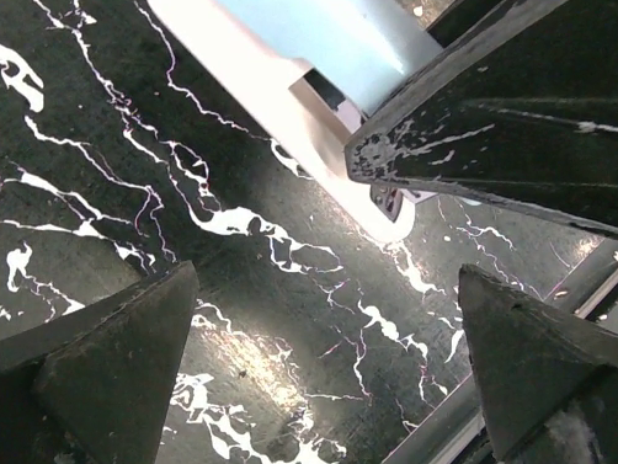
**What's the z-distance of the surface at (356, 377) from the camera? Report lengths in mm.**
288 millimetres

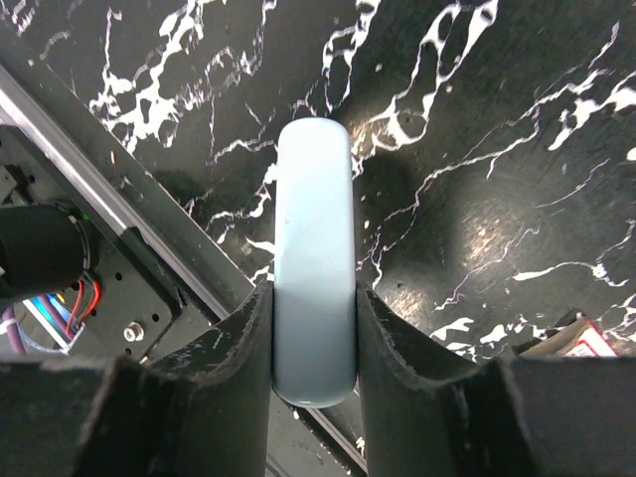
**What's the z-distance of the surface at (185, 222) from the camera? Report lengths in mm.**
264 millimetres

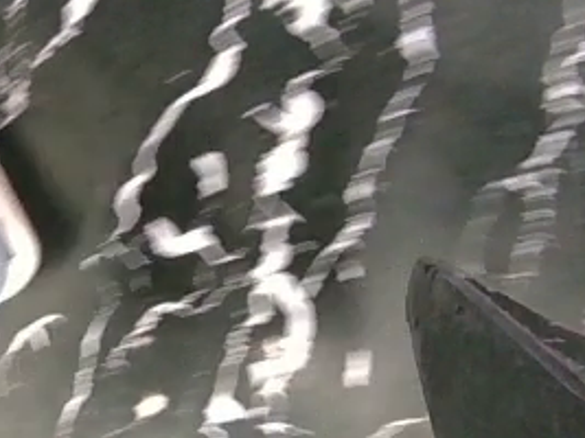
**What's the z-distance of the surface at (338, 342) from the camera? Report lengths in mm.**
249 millimetres

